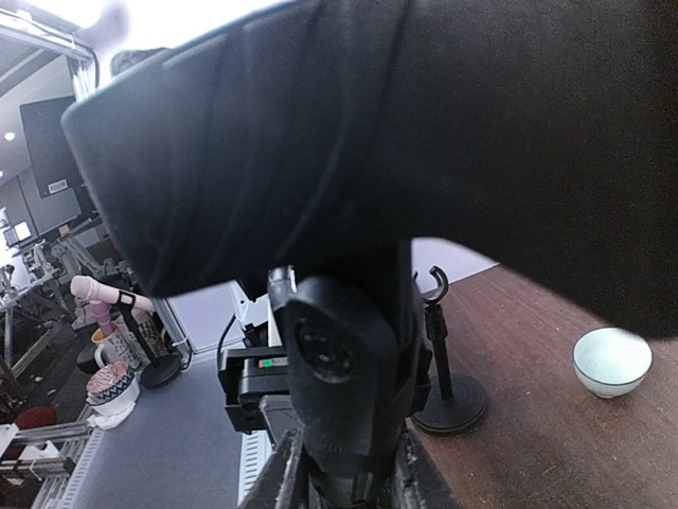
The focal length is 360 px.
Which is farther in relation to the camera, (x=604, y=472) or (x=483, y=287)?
(x=483, y=287)

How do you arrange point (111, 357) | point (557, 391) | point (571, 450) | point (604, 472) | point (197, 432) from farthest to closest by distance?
point (111, 357) → point (197, 432) → point (557, 391) → point (571, 450) → point (604, 472)

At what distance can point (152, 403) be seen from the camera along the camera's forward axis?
629mm

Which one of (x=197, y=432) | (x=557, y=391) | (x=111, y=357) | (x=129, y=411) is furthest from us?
(x=111, y=357)

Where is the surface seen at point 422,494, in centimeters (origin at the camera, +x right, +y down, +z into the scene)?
(1.6, 5.0, 6.2)

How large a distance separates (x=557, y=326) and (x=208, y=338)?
2.390ft

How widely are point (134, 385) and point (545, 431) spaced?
30.00 inches

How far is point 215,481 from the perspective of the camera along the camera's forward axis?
42.0cm

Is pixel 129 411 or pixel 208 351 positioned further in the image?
pixel 208 351

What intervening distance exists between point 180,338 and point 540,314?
76.0 cm

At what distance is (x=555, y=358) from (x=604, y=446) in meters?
0.176

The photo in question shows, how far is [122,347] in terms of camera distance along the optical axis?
0.738 m

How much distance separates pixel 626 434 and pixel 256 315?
53.5 centimetres

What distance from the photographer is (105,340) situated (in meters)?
0.712

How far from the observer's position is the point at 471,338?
0.578 meters

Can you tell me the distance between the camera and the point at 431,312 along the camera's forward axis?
393 mm

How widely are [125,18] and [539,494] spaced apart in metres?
1.015

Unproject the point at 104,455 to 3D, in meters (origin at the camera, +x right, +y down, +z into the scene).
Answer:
(-0.451, 0.382, 0.496)

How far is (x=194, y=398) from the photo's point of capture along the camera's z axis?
0.622m

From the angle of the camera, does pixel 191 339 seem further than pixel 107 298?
Yes

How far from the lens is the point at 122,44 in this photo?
1.799 feet

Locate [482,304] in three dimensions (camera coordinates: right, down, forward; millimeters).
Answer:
(269, 102, 660)

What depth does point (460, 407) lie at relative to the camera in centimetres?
43.1
